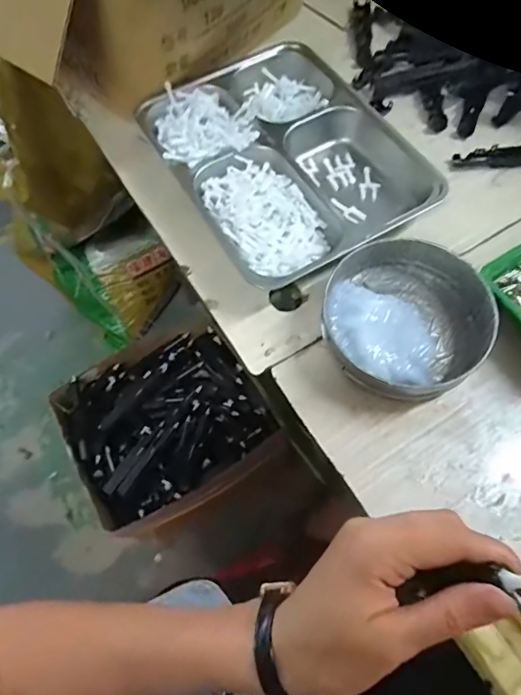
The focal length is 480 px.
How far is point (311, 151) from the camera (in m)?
0.48
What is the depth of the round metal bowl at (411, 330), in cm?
42.2
